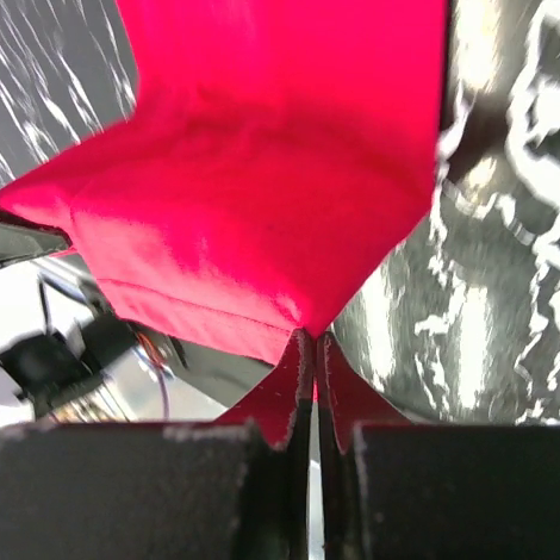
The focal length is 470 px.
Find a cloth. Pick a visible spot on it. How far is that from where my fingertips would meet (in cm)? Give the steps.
Where the fingertips would meet: at (315, 340), depth: about 14.9 cm
Cloth: at (229, 213), depth: about 17.1 cm
Forward = object depth - fingertip depth = 17.1 - 14.9 = 2.2 cm
Right of the fingertips: about -3.2 cm
Down from the fingertips: about -4.3 cm
Total distance = sqrt(forward^2 + right^2 + down^2) = sqrt(2.2^2 + (-3.2)^2 + (-4.3)^2) = 5.8 cm
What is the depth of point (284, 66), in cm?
20.7
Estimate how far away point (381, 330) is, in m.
0.29
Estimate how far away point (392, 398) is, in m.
0.32
